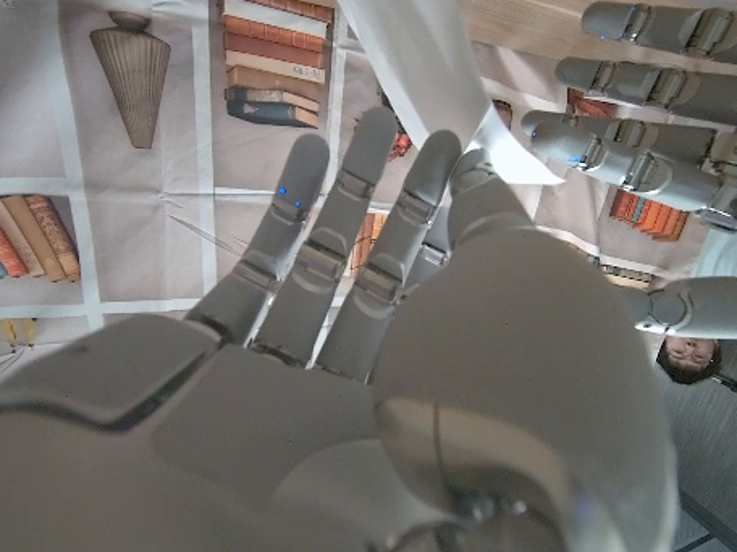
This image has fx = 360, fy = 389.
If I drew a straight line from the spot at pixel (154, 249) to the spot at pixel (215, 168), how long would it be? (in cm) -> 13.8 cm
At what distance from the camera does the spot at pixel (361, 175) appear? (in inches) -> 5.0 in
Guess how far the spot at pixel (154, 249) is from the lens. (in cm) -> 51.9 cm
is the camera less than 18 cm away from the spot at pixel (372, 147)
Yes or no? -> yes
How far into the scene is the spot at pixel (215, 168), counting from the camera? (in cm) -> 50.8 cm
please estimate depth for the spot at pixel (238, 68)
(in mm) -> 478 mm
